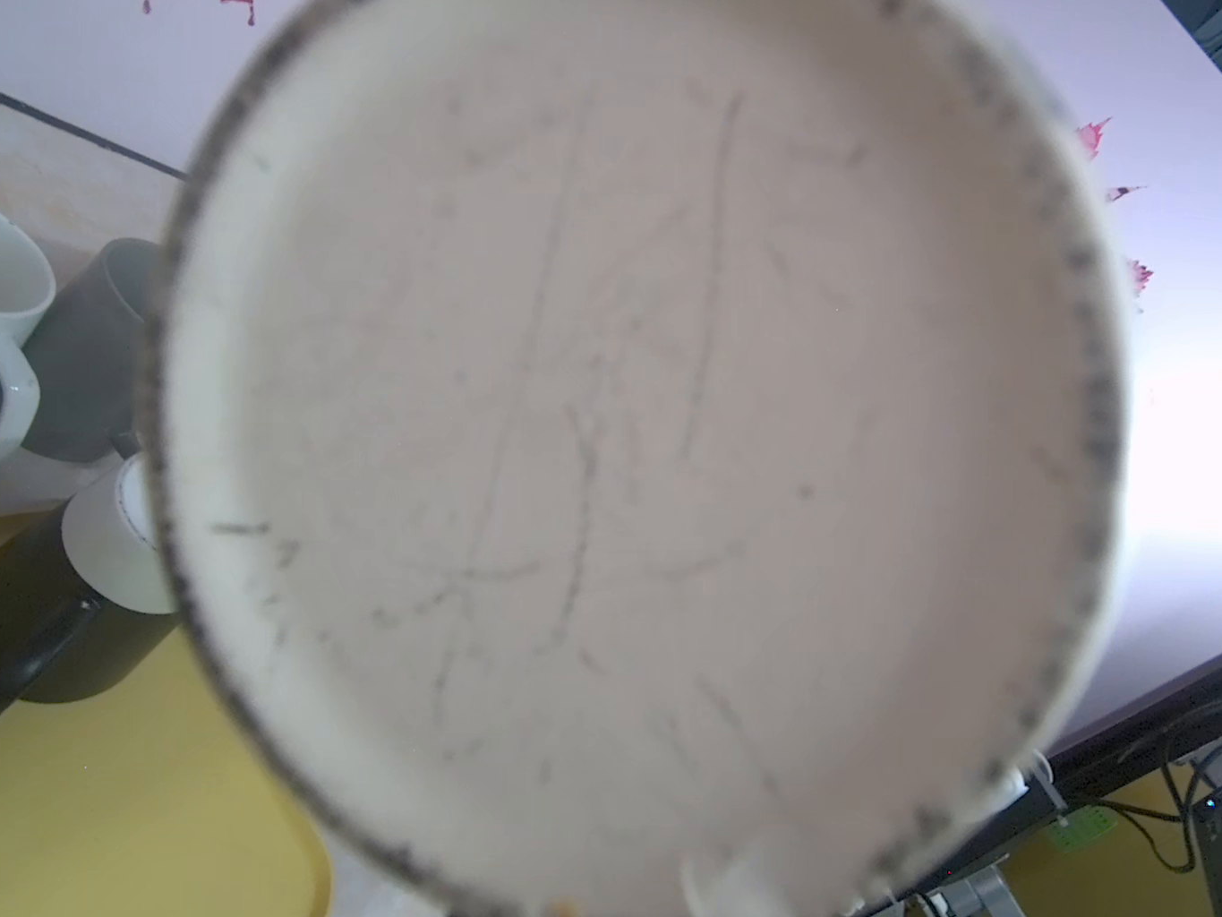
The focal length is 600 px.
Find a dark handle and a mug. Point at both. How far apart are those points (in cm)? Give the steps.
Dark handle: pixel (17, 670), depth: about 24.7 cm
Mug: pixel (64, 606), depth: about 26.7 cm
Gap across the image: about 1.9 cm
Depth gap = 26.7 - 24.7 = 2.0 cm
Straight-line distance = sqrt(gap across the image^2 + depth gap^2) = sqrt(1.9^2 + 2.0^2) = 2.8 cm
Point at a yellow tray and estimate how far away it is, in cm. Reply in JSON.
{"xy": [82, 841], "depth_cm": 27.9}
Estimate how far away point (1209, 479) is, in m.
0.612
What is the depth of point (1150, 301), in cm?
62.5
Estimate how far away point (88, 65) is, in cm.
54.4
